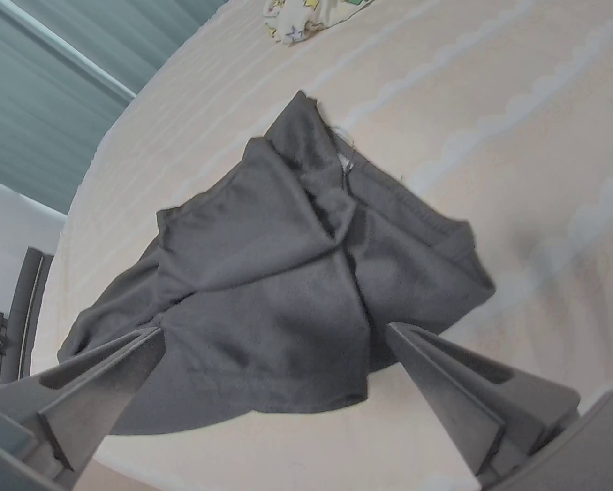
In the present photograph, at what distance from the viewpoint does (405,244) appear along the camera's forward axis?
0.120 metres

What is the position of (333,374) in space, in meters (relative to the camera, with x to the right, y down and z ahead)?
(0.015, 0.064, 0.117)

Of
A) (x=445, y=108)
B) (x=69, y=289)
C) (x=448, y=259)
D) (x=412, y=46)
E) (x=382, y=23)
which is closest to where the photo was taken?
(x=448, y=259)

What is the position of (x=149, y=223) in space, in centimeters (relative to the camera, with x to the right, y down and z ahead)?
(-21.4, -2.6, 28.9)

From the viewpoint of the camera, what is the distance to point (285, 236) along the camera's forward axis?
0.476ft

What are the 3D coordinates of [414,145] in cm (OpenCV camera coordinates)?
(7.2, -6.2, 14.4)

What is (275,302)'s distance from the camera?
0.142m

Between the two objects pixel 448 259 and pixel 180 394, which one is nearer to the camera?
pixel 448 259

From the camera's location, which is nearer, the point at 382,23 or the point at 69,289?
the point at 382,23

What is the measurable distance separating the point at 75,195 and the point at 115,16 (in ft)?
3.502

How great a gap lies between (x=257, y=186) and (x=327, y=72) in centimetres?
14.5

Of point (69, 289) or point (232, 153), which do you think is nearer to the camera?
point (232, 153)

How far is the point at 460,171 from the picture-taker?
4.92 inches

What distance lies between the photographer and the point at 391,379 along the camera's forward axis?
0.359ft

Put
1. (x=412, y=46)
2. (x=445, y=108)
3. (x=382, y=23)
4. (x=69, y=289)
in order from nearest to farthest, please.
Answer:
(x=445, y=108) → (x=412, y=46) → (x=382, y=23) → (x=69, y=289)

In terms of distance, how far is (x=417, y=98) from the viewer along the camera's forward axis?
0.151 metres

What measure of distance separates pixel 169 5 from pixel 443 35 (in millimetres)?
1566

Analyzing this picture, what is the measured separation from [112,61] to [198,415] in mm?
1800

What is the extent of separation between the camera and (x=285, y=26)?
225 millimetres

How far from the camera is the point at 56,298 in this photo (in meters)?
0.467

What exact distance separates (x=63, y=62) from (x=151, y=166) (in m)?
1.564

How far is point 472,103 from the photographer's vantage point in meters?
0.128

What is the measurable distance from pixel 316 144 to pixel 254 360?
154 millimetres
